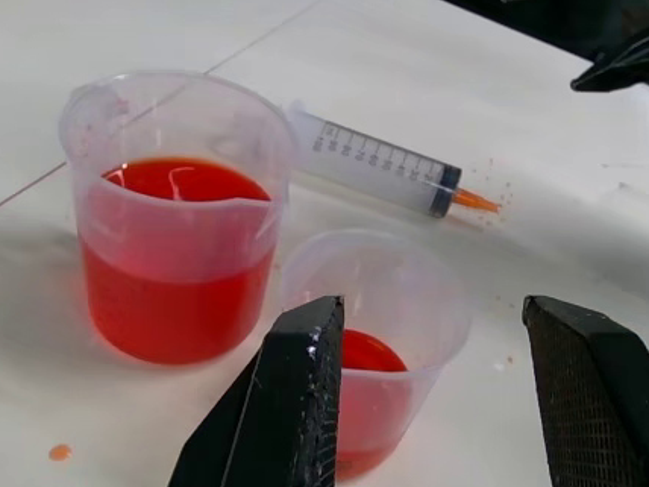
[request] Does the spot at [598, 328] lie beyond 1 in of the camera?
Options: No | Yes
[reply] Yes
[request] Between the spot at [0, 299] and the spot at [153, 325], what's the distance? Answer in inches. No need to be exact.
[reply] 4 in
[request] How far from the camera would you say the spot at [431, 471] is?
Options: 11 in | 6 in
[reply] 11 in
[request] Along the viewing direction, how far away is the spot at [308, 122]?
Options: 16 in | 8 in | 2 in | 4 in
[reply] 16 in
